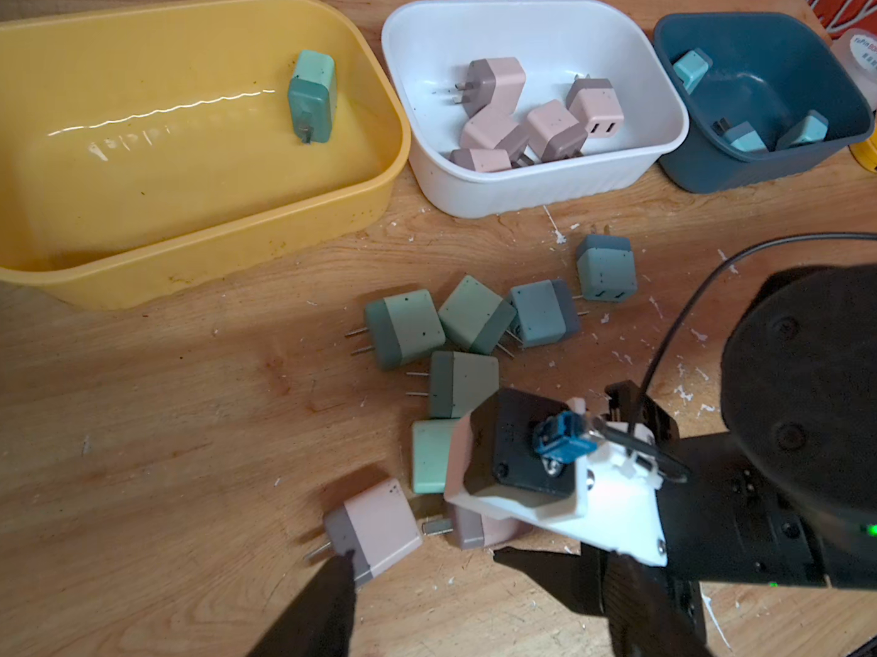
Input: Suppose the blue tub @ x=735, y=173 gets nudged to the right in the picture; would it end up more centred?
Output: no
Input: If the gripper sweeps from the far right of the camera view to the far left, does it pass the lone green plug before or after passing its current position?
Output: after
